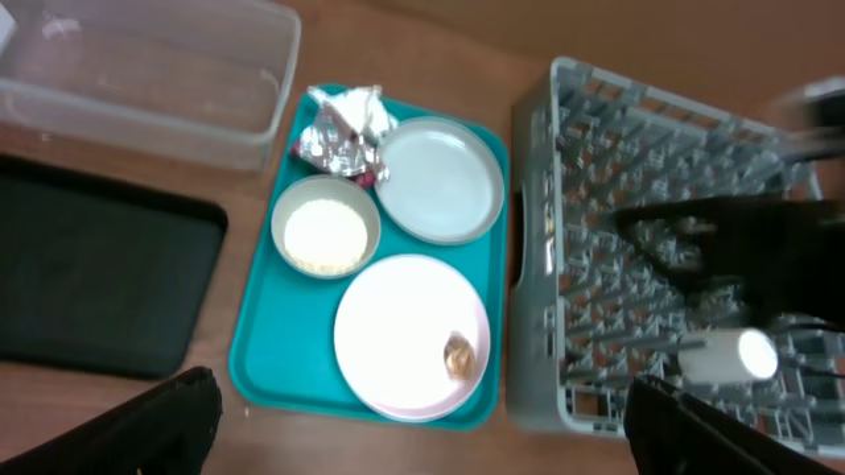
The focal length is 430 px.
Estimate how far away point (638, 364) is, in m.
0.578
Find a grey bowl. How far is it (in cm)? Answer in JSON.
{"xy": [321, 186], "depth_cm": 50.8}
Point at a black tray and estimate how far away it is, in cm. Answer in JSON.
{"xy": [110, 243], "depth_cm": 45.0}
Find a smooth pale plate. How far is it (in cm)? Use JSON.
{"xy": [412, 304], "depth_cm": 52.1}
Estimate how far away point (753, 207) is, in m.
0.220
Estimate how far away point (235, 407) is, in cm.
43.7
